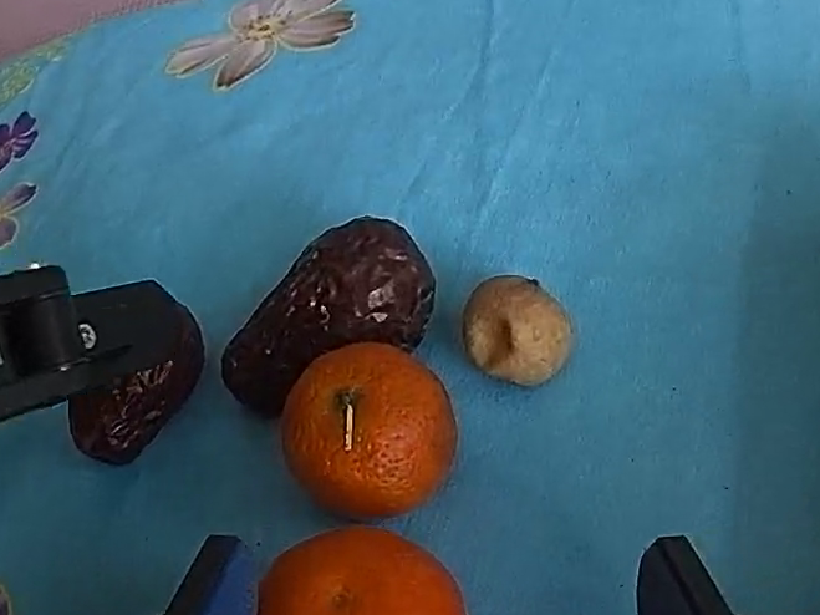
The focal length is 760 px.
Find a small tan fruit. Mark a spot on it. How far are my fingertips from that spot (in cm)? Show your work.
Where the fingertips would meet: at (446, 565), depth ≈ 12.9 cm
Small tan fruit: at (518, 329), depth ≈ 15.8 cm
Forward = object depth - fingertip depth = 15.8 - 12.9 = 2.9 cm
Right of the fingertips ≈ 1.5 cm
Down from the fingertips ≈ -4.2 cm
Distance = sqrt(forward^2 + right^2 + down^2) = sqrt(2.9^2 + 1.5^2 + (-4.2)^2) = 5.3 cm
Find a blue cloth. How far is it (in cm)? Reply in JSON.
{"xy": [693, 147], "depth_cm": 19.9}
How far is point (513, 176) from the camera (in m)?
0.210
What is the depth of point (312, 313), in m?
0.167
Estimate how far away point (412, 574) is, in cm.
12.2
